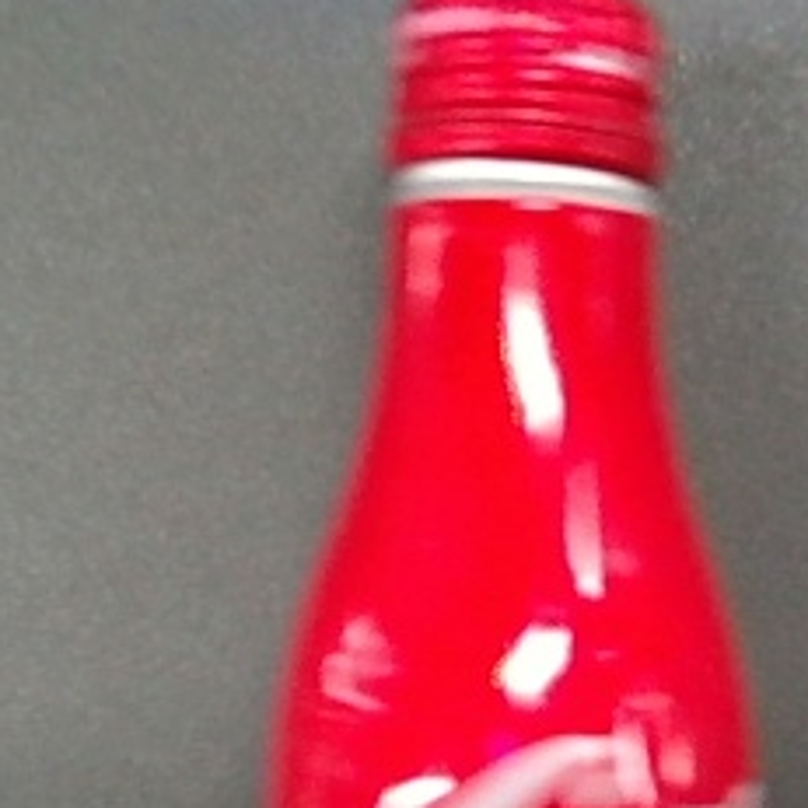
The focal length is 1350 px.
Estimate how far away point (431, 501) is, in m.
0.128
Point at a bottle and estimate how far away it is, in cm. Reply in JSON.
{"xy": [519, 799], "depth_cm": 12.1}
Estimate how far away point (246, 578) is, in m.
0.167
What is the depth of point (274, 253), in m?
0.164
